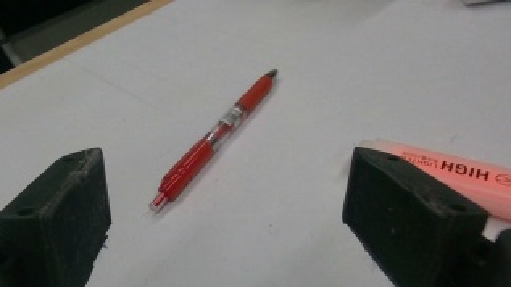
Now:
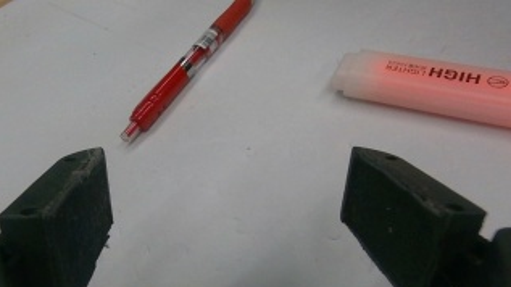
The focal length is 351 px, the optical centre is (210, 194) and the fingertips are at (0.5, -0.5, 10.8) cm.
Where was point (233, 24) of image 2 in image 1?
[256, 102]
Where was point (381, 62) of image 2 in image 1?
[395, 151]
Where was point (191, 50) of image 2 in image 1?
[216, 126]
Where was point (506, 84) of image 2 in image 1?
out of view
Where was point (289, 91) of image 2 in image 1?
[308, 171]
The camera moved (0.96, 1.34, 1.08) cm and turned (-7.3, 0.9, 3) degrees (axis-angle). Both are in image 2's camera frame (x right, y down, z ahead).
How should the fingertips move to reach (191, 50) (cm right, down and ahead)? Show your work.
Match in image 1: (216, 126)
Lens distortion: small
Without the rotation = (216, 126) rotated by (7.3, -0.9, -3) degrees = (206, 78)
Shift in y = 78 − 50 = 28 px
Pixels from centre = 78 − 194 = -116 px
Depth = (focal length × move down − pixels from centre × move ahead) / shift = (351 × 1.34 − (-116) × 1.08) / 28 = (470.34 − (-125.28)) / 28 = 595.62 / 28 = 21.3 cm
Right of the camera = (x − centre x) × depth / focal length = (191 − 210) × 21.3 / 351 = -1.2 cm
Down from the camera = (y − centre y) × depth / focal length = (50 − 194) × 21.3 / 351 = -8.7 cm
Offset = (right, down, depth) − fingertips = (-1.2, -8.7, 21.3) − (0.5, -0.5, 10.8) = (-1.7, -8.2, 10.5) cm
Between the fingers? no
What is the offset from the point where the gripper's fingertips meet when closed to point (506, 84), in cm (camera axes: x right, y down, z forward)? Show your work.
Match in image 1: out of view, so can't triangulate
Depth by eye ≈ 14.0 cm
Right of the camera ≈ 12.0 cm
Down from the camera ≈ -4.4 cm
Offset = (right, down, depth) − fingertips = (12.0, -4.4, 14.0) − (0.5, -0.5, 10.8) = (11.5, -3.9, 3.2) cm
Between the fingers? no
